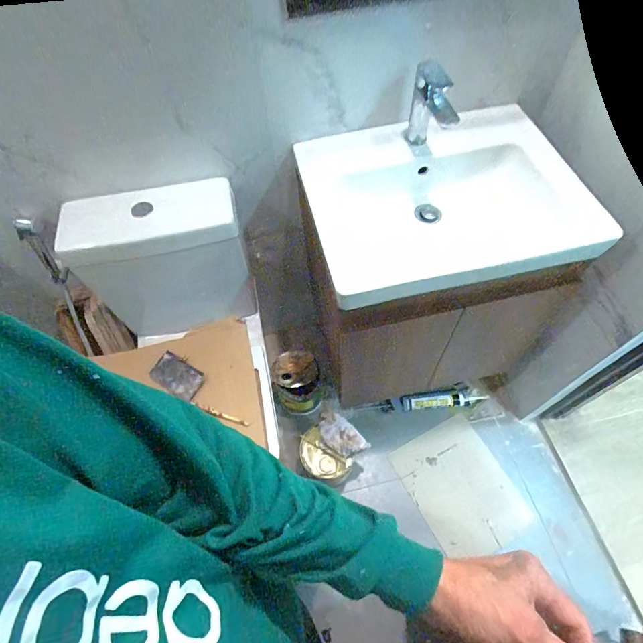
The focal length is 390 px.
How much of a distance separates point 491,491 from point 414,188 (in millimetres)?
970

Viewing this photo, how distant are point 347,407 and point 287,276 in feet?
1.60

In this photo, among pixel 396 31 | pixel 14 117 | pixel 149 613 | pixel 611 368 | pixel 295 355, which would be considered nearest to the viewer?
pixel 149 613

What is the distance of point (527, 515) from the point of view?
1.21 m

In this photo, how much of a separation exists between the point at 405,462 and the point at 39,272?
3.808 feet

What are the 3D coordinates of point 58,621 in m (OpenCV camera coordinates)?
(-0.134, 0.153, 0.201)

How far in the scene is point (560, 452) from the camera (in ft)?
4.21

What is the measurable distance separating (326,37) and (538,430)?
129.8 centimetres

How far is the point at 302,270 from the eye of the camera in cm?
116.1

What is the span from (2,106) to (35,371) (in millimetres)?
610

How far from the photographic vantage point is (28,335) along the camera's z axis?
0.22 metres

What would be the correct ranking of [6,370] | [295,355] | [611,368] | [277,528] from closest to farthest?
1. [6,370]
2. [277,528]
3. [611,368]
4. [295,355]

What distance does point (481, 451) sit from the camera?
1.30 metres

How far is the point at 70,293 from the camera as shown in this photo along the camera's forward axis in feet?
3.16

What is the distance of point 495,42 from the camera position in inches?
34.33

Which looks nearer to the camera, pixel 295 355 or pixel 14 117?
pixel 14 117

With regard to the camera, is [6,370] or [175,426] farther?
[175,426]

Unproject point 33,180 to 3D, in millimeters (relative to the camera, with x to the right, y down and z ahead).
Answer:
(-565, -277, 771)

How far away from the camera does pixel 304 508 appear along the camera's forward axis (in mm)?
326

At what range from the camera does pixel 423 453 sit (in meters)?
1.30

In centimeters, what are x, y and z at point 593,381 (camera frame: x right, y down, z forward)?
(72.5, 16.0, 104.9)

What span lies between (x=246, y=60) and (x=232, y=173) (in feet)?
1.32

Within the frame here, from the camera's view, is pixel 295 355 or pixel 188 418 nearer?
pixel 188 418
